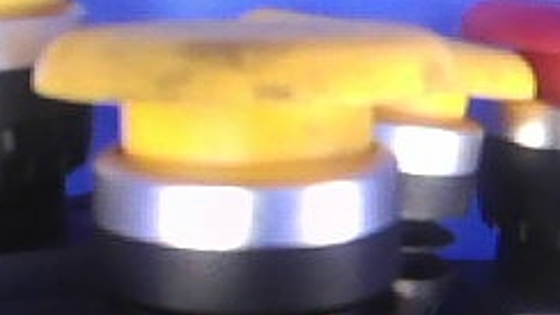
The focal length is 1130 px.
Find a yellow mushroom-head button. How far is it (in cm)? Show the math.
Position in the image: (228, 97)
Edge pixels: (240, 21), (240, 178)
Apparent span = 178 - 21 = 157 px
Actual span ≈ 1.3 cm
Depth = focal length * actual span / apparent span = 1130 * 1.3 / 157 = 9.4 cm
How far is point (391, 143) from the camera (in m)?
0.13
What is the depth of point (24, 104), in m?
0.12
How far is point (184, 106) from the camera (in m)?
0.09
